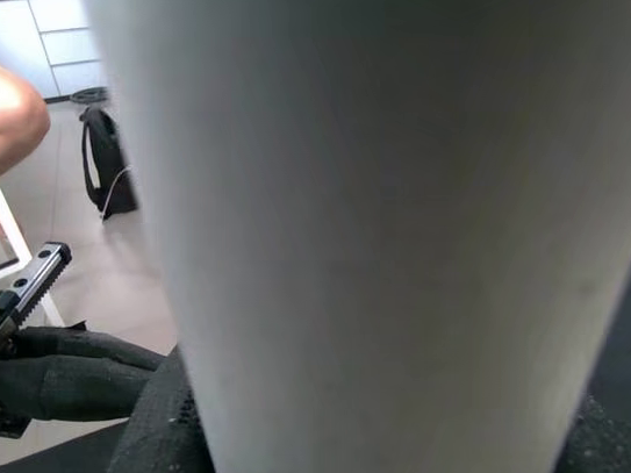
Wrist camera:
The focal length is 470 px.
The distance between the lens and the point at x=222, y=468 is 6.4 cm.
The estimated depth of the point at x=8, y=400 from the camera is 20.6 cm.
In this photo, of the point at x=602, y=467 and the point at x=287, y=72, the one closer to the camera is the point at x=287, y=72.
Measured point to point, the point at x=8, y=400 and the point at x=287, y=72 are 22.9 cm apart.
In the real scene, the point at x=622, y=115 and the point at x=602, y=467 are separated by 4.7 cm, point to point.
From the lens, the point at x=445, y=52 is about 3.9 cm away.
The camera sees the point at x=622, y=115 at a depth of 4.3 cm.
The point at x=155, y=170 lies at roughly 4.9 cm from the camera.
